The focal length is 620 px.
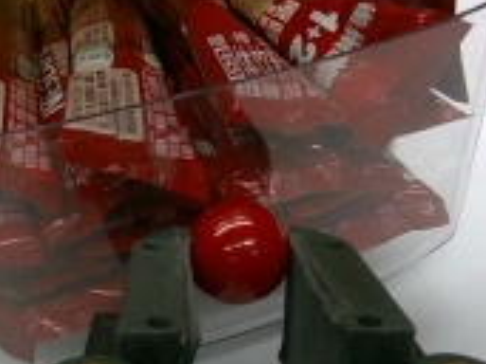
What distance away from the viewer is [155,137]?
11.1 centimetres

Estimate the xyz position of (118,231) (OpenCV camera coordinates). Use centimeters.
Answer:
(-2.3, 0.9, 11.1)

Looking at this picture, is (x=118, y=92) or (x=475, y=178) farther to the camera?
(x=475, y=178)

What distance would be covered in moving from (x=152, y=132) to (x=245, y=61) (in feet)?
0.110

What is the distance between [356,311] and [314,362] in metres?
0.012

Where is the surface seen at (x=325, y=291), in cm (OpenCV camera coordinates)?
(1.1, 1.5, 8.2)

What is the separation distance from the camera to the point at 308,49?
0.136 m

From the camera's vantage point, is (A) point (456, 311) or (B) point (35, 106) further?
(A) point (456, 311)

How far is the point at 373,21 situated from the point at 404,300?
0.245ft

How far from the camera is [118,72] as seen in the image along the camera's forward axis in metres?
0.132

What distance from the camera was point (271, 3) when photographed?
0.476 feet

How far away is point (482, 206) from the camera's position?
0.196 metres

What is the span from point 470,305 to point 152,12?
0.112 metres

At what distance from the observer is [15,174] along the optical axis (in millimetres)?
104

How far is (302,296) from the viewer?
0.089 m

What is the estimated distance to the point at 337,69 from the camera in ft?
0.387
